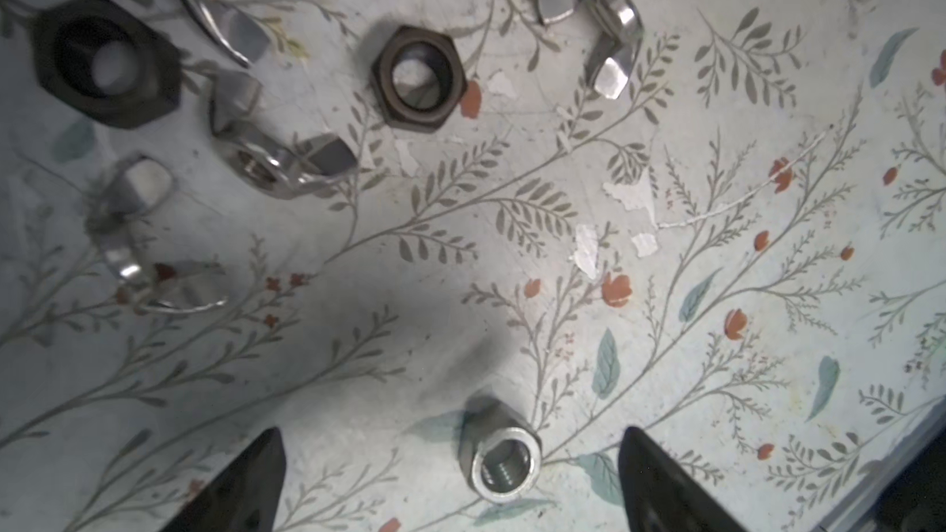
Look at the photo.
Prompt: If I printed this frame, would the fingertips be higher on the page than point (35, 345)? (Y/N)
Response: N

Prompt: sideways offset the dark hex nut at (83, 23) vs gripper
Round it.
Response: 0.08 metres left

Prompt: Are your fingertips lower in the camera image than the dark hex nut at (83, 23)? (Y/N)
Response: Y

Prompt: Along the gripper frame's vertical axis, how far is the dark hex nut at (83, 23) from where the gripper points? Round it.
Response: 0.09 metres up

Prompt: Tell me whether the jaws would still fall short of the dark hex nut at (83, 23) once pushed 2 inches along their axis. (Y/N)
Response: N

